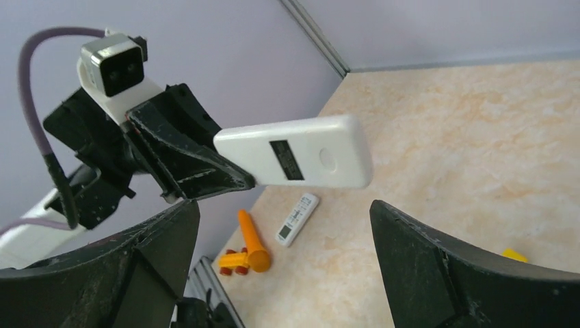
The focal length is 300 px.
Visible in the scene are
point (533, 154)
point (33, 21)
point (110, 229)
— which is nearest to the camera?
point (533, 154)

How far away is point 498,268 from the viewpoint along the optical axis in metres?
0.07

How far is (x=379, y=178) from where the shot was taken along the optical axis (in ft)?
1.95

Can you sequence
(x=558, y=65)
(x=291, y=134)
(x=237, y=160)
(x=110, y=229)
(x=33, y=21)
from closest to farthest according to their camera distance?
1. (x=291, y=134)
2. (x=237, y=160)
3. (x=558, y=65)
4. (x=33, y=21)
5. (x=110, y=229)

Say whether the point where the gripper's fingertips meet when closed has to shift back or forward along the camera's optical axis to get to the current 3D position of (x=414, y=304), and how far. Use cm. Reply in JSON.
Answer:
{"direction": "back", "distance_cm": 5.1}

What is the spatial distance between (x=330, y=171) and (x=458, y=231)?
32.8cm

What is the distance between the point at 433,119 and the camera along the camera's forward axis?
0.59 metres

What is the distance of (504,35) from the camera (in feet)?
1.75

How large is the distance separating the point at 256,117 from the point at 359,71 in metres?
0.34

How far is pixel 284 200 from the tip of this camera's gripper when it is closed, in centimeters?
62.1

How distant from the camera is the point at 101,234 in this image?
72.8 cm

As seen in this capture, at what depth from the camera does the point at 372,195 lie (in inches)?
22.88

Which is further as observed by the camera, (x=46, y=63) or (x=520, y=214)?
(x=46, y=63)

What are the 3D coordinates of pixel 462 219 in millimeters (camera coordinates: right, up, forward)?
(258, -81, 440)

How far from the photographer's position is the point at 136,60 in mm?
255

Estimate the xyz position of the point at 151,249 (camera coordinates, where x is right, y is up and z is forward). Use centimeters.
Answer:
(-4.6, -2.8, 9.8)

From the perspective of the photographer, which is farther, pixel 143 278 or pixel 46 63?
pixel 46 63

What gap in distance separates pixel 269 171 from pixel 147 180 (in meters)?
0.62

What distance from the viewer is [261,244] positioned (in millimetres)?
727

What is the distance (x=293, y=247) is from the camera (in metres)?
0.65

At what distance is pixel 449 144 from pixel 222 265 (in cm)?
57.5

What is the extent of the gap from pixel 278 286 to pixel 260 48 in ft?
2.04

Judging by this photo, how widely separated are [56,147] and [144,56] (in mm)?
533

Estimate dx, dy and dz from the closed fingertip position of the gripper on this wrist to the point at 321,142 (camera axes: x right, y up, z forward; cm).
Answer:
(2.5, 3.6, 5.1)

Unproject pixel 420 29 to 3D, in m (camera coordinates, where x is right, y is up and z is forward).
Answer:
(0.287, 0.301, 0.643)

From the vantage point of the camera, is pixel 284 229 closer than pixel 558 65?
No

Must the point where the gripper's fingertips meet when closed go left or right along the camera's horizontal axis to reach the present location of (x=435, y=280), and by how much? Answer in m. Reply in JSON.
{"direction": "right", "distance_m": 0.045}
